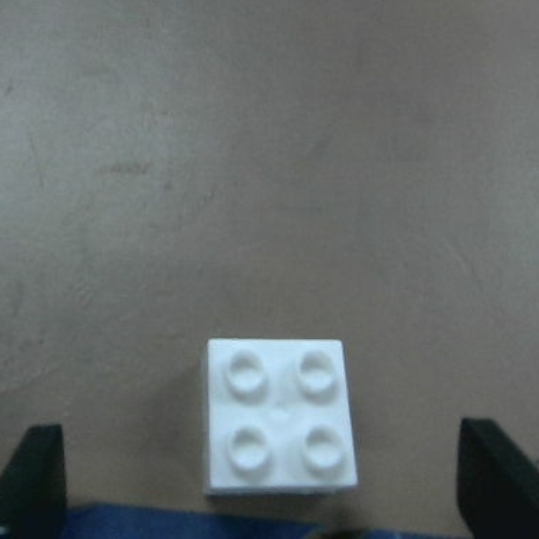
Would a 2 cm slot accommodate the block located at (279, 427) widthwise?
No.
